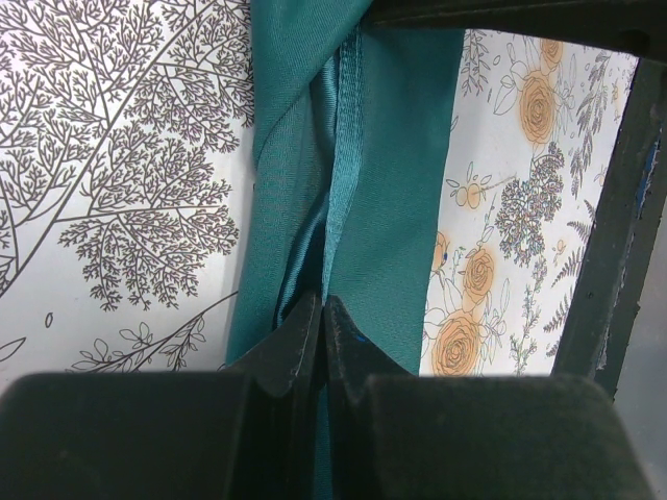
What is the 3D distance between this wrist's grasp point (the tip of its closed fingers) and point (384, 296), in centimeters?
2.6

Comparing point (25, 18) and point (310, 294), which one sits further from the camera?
point (310, 294)

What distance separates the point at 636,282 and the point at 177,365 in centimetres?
39.6

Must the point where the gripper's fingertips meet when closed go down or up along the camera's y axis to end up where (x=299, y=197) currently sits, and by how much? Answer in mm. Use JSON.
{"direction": "up", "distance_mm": 36}

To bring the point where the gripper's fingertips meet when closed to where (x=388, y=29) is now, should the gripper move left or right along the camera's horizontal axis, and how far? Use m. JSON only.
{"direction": "right", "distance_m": 0.023}

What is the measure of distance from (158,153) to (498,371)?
0.711 feet

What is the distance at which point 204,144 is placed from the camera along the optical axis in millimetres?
127

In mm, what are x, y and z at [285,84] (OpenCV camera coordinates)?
(-12, -52, 124)

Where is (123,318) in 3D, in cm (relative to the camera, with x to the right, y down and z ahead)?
(-5.9, 1.9, 11.8)

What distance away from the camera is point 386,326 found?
0.530 feet

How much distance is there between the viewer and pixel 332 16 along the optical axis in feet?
0.41

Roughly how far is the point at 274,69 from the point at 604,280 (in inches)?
12.44

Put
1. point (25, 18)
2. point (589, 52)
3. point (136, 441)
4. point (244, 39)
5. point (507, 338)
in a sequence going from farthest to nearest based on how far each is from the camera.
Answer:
point (589, 52) → point (507, 338) → point (244, 39) → point (25, 18) → point (136, 441)

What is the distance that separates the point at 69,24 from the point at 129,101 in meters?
0.02

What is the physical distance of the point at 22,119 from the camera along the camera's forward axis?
0.10 meters

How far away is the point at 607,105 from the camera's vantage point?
0.29 metres

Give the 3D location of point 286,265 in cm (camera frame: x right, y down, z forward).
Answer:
(-1.3, 0.4, 13.6)

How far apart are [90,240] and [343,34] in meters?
0.10

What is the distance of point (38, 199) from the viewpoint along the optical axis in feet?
0.34

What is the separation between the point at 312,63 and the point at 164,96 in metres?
0.04

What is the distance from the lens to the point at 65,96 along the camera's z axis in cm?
10.4

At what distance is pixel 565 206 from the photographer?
268 mm

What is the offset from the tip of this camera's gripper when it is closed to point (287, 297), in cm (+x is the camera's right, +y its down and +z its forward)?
(-1.1, -0.3, -1.2)

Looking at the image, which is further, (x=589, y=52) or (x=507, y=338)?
(x=589, y=52)

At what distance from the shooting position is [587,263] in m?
0.30

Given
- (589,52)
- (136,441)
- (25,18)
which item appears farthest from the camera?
(589,52)

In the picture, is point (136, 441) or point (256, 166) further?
point (256, 166)
